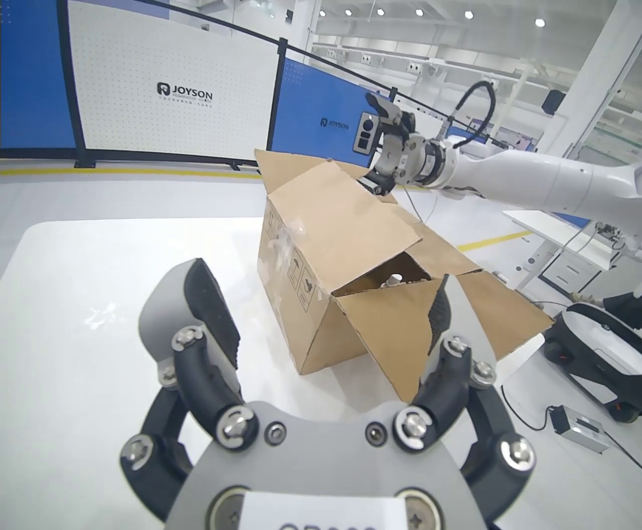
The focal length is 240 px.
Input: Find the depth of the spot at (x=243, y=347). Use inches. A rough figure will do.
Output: Approximately 14 inches.
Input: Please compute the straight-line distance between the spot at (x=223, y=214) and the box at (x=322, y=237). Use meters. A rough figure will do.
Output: Just about 1.71 meters.
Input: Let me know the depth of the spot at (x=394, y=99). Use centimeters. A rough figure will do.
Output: The camera is 282 centimeters from the spot at (x=394, y=99).
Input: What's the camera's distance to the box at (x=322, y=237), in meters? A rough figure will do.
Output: That's 0.30 meters.
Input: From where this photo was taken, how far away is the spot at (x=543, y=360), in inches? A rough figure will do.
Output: The camera is 56 inches from the spot at (x=543, y=360).
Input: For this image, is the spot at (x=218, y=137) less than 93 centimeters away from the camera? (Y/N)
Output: N
